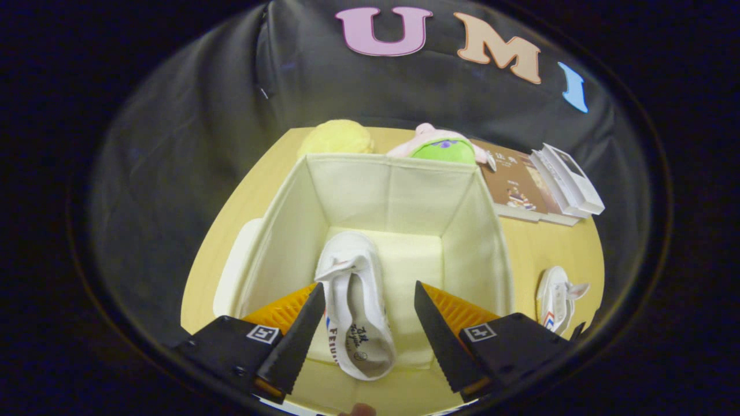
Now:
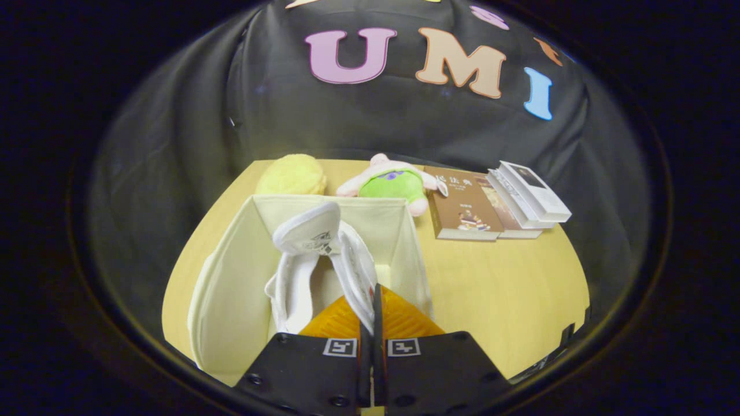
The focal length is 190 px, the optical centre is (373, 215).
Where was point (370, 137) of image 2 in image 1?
[413, 108]
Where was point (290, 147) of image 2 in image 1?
[327, 115]
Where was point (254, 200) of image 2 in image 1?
[307, 160]
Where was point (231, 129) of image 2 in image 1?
[264, 99]
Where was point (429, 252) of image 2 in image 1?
hidden
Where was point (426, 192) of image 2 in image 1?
[477, 164]
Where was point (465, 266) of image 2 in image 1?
[510, 245]
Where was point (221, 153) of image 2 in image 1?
[253, 125]
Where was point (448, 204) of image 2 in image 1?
[496, 179]
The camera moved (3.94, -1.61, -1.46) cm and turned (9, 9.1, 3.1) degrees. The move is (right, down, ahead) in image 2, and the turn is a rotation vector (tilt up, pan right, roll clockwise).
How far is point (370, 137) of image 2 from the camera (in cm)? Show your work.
In image 1: (413, 108)
Lens distortion: too large to triangulate
Estimated depth ≈ 72.7 cm
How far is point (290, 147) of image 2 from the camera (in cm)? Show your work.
In image 1: (327, 115)
Lens distortion: too large to triangulate
Estimated depth ≈ 77.3 cm
